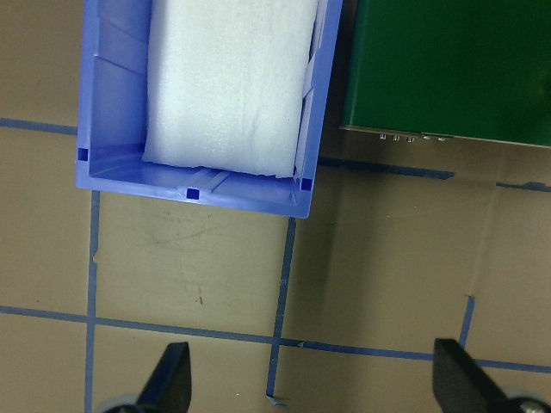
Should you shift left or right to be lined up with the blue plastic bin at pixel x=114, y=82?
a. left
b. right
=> a
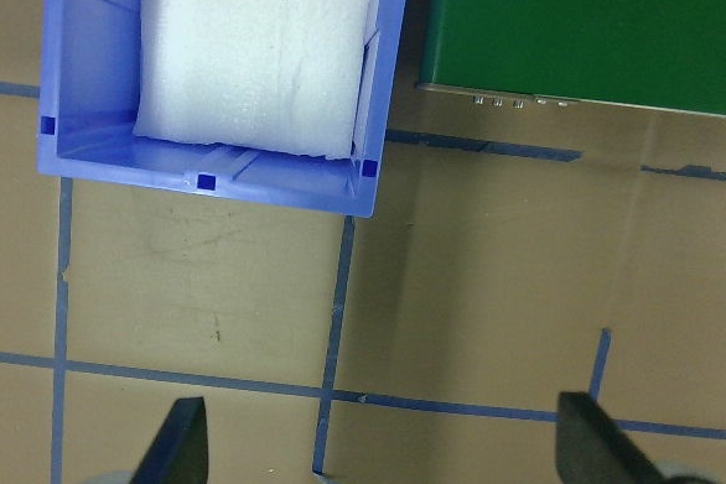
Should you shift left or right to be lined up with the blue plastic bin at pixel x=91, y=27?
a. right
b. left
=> b
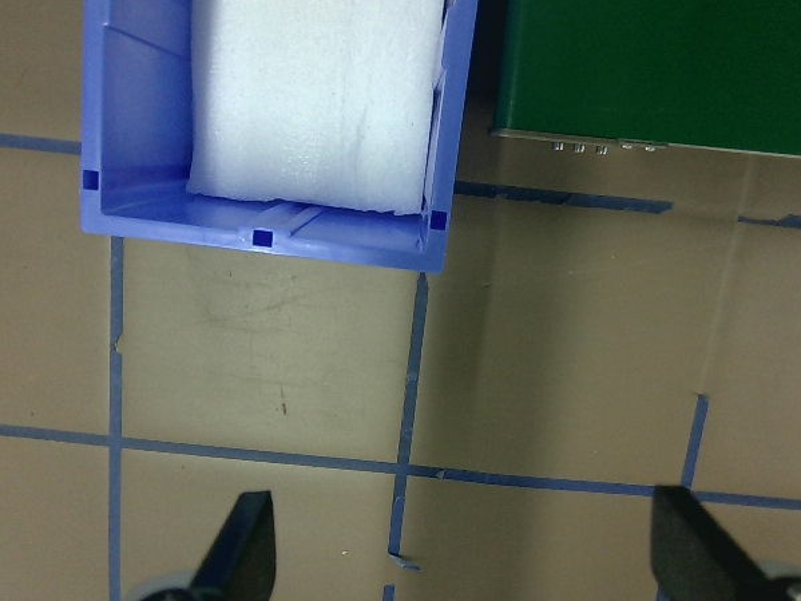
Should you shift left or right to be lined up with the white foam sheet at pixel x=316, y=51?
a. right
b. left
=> b
